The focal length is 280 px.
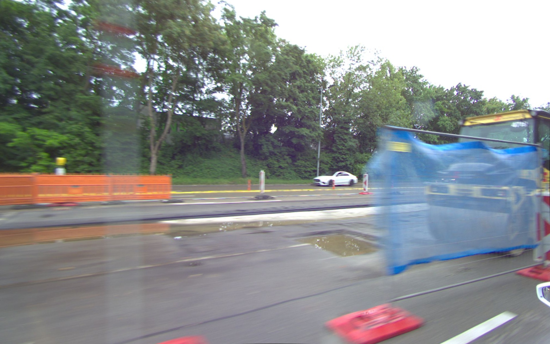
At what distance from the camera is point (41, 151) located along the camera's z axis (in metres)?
18.2

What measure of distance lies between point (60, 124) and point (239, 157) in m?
14.2

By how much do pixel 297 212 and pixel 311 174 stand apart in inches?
832

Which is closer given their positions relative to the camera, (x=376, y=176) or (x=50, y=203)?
(x=376, y=176)

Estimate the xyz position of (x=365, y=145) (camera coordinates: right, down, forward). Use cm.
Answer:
(1240, -383, 3965)

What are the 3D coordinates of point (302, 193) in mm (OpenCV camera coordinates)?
(1524, 1088, 16762)

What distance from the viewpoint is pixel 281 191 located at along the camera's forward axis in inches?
685

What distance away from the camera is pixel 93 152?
68.7 ft

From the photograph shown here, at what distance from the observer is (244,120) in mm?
30905

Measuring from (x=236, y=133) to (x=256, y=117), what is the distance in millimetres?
2804

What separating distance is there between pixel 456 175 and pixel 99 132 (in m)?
23.5

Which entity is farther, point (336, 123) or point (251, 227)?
point (336, 123)

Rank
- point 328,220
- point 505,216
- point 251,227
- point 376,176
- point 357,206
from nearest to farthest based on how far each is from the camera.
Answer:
point 376,176 < point 505,216 < point 328,220 < point 357,206 < point 251,227

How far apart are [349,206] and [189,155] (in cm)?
1723

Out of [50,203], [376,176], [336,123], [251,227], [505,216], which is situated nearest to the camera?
[376,176]

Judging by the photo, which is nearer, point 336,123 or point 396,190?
point 396,190

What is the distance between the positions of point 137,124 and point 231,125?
1236 centimetres

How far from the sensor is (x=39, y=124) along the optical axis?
778 inches

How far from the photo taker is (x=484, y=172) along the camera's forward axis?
4.02 m

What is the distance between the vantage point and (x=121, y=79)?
1.68m

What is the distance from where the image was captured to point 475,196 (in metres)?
4.00

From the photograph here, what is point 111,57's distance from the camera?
158cm

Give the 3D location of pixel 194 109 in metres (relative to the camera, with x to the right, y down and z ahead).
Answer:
(-7.07, -5.26, 24.10)
